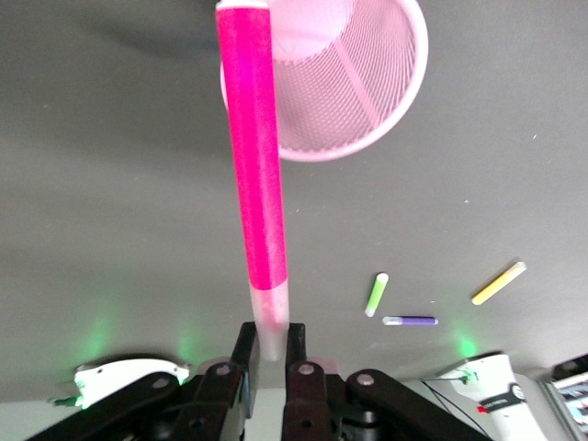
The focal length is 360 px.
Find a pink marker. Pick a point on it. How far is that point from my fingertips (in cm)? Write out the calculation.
Where the fingertips would meet: pixel (274, 359), depth ~ 16.4 cm
Pink marker: pixel (242, 18), depth ~ 8.5 cm
Ahead = object depth - fingertip depth = 8.5 - 16.4 = -7.9 cm
Right of the fingertips ~ -0.3 cm
Down from the fingertips ~ -11.2 cm
Total distance = sqrt(ahead**2 + right**2 + down**2) = sqrt((-7.9)**2 + (-0.3)**2 + (-11.2)**2) = 13.7 cm
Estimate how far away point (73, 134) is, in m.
0.257
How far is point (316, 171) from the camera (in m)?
0.331
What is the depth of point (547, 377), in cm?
156.5
